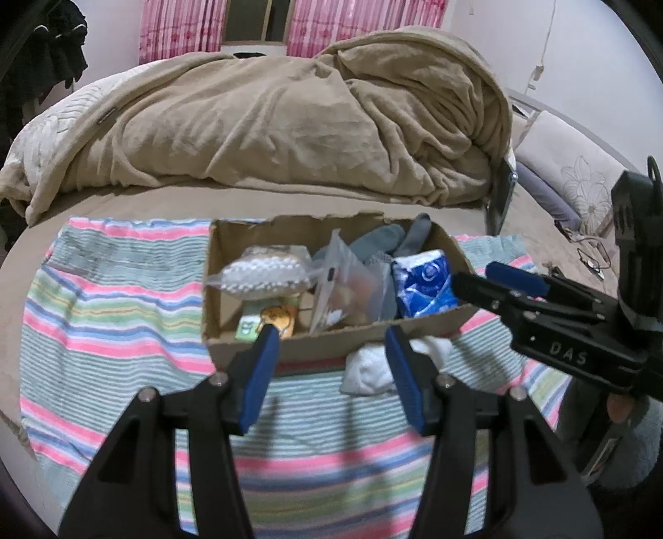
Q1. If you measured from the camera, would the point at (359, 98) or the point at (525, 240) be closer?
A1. The point at (359, 98)

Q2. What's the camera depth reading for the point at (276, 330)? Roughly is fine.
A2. 117 millimetres

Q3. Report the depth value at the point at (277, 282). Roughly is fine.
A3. 184 millimetres

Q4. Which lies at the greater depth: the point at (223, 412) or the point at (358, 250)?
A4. The point at (358, 250)

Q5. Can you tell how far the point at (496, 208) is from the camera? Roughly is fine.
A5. 529 millimetres

